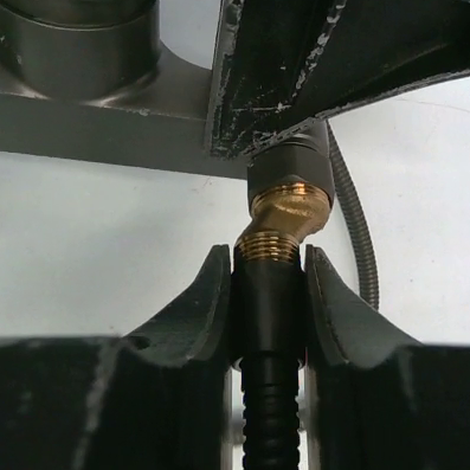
the brass joint physical width: 0.020 metres.
3D dist the brass joint at pixel <289, 212> to the ribbed hose at pixel <347, 194>: 0.198 metres.
